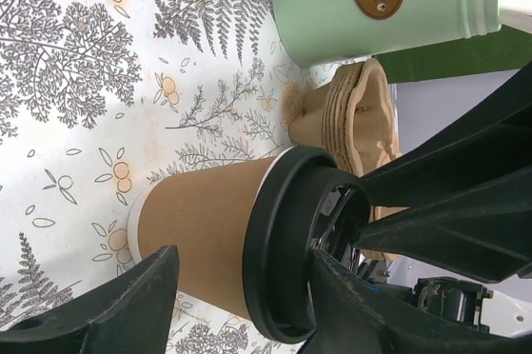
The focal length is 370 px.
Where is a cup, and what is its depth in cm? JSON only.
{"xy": [245, 223], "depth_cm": 14.0}
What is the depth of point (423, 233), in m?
0.170
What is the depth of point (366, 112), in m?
0.358
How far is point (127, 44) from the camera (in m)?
0.195
